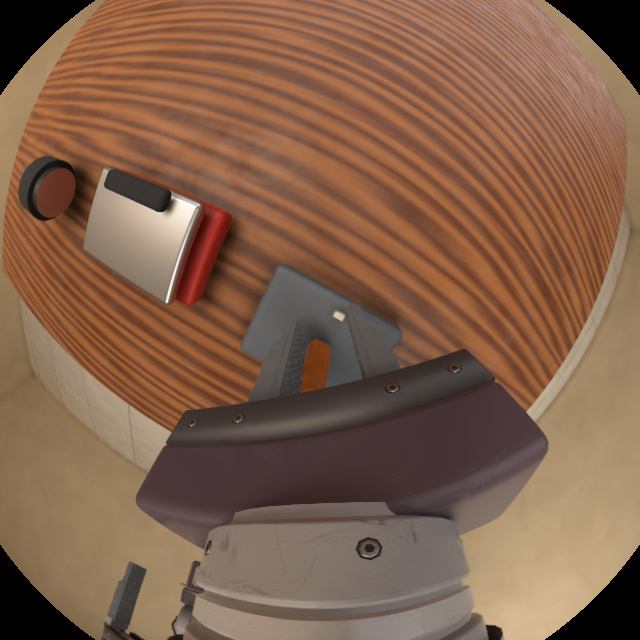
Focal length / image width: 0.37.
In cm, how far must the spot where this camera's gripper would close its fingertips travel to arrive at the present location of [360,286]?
6.7

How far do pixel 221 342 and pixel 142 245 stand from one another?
5.41 inches

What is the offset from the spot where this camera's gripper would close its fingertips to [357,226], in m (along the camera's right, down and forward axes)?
(0.031, -0.092, 0.021)

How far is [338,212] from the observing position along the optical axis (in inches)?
7.96

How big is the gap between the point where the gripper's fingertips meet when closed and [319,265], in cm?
6.7

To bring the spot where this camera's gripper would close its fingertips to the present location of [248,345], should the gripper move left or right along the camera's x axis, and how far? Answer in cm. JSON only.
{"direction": "left", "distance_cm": 7.6}

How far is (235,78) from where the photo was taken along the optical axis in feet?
0.467

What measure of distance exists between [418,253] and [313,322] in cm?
12.5

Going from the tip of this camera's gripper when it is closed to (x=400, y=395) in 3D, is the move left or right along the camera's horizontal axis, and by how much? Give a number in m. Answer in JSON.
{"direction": "right", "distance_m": 0.019}

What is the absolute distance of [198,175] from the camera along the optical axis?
0.608 ft

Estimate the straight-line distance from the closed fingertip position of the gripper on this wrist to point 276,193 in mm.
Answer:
131

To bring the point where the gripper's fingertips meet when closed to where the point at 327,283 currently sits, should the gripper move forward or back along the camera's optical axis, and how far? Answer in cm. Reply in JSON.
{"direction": "forward", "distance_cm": 4.2}

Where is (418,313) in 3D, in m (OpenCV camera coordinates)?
(0.106, -0.007, 0.238)

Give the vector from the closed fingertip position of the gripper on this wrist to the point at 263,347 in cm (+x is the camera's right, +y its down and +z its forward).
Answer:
(-6.0, 2.3, 4.3)

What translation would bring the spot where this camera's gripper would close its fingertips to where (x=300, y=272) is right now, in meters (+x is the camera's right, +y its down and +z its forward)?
(-0.022, -0.048, 0.027)

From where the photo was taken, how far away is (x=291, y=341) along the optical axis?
146mm

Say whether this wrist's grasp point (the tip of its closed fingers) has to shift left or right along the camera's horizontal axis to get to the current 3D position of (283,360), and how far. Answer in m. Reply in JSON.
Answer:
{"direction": "left", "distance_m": 0.024}

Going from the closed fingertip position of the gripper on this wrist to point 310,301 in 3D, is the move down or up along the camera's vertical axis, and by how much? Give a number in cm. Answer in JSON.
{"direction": "up", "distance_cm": 2.1}

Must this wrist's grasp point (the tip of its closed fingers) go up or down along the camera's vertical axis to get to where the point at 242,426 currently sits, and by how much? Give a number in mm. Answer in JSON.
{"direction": "down", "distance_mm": 29}

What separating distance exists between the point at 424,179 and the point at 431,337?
17.1 cm
